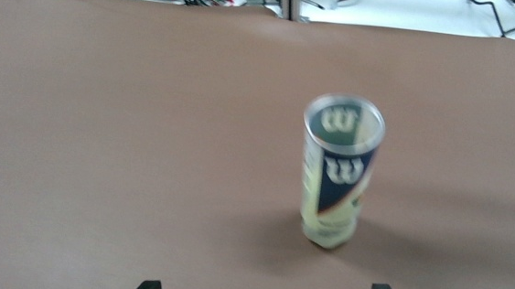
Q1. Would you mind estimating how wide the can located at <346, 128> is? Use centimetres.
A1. Around 7 cm across.

